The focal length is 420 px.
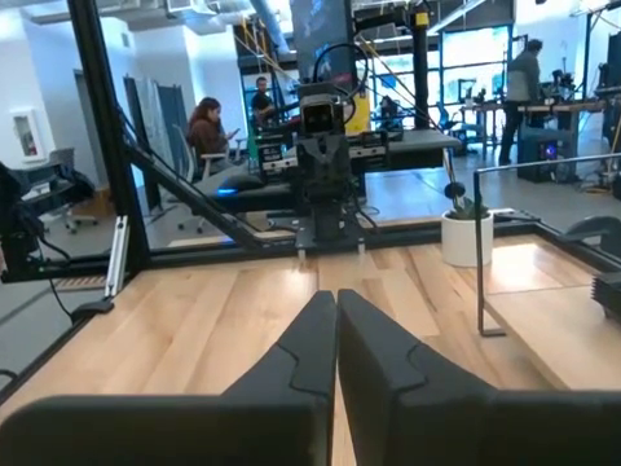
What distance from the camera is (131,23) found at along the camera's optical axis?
4.257m

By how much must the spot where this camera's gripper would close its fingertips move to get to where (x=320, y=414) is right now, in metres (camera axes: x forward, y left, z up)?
(-0.074, 0.006, 0.004)

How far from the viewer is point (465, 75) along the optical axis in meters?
4.310

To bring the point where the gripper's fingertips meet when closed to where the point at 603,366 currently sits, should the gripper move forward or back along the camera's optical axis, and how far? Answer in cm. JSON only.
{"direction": "forward", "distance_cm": 21.8}

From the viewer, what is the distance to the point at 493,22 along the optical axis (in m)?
4.200

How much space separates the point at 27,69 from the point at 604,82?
5522mm

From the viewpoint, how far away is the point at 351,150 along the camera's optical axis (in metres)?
0.601

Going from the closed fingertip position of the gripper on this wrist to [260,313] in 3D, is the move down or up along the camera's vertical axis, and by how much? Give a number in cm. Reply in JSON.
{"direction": "down", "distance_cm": 8.9}

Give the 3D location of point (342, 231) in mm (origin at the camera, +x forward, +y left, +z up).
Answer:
(773, -57, 3)

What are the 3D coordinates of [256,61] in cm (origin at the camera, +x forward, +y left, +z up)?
(444.8, 57.2, 181.5)

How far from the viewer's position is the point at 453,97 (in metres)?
4.349

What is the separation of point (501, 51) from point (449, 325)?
179.46 inches

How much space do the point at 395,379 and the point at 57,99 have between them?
5.134 metres

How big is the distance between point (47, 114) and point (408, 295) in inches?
186.60

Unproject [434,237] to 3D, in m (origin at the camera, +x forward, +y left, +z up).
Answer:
(0.771, -0.224, -0.008)

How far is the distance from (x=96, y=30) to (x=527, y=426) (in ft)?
2.726

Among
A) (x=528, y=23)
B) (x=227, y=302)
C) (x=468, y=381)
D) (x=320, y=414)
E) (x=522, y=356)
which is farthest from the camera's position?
(x=528, y=23)

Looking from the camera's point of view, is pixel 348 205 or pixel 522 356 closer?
pixel 522 356

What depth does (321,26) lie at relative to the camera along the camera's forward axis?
1.145 m

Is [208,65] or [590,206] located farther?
[208,65]

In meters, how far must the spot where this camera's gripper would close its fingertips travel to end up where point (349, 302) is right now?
0.014

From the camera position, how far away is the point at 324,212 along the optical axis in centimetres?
75.9

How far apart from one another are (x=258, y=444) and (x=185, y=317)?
575 millimetres

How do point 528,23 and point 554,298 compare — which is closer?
point 554,298

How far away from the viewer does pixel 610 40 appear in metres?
3.929

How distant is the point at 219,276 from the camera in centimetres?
71.3

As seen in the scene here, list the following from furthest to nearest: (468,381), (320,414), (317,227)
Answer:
(317,227) → (468,381) → (320,414)
